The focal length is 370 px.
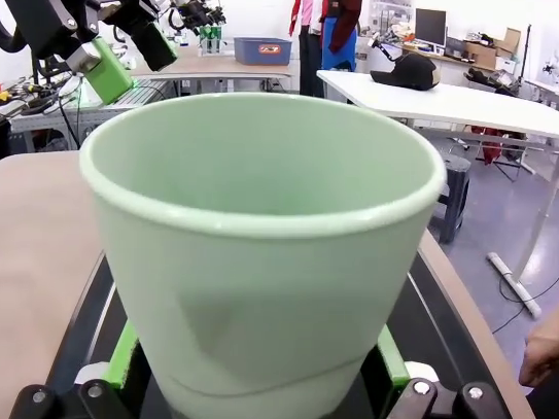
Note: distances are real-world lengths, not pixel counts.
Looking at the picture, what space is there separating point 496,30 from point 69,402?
4.878 meters

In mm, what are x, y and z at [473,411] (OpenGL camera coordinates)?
(50, -51, -76)

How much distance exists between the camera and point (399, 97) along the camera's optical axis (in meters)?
0.989

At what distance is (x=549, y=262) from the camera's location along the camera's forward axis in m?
1.792

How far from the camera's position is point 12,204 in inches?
14.37

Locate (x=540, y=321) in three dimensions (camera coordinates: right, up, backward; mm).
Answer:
(1224, -510, -1367)

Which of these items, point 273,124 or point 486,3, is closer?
point 273,124

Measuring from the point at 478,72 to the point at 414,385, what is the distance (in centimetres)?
384.6

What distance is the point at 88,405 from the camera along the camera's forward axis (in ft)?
0.248

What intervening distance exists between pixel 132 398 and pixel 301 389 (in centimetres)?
5.3

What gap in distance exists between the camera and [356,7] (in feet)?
9.677

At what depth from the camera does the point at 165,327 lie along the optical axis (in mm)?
69

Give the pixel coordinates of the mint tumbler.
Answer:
(264,269)

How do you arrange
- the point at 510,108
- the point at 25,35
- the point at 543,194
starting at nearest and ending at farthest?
the point at 25,35, the point at 510,108, the point at 543,194

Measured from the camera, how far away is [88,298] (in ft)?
0.771

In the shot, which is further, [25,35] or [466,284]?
[466,284]

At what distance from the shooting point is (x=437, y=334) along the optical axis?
0.236 m

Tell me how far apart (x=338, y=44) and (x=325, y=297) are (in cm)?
346.8
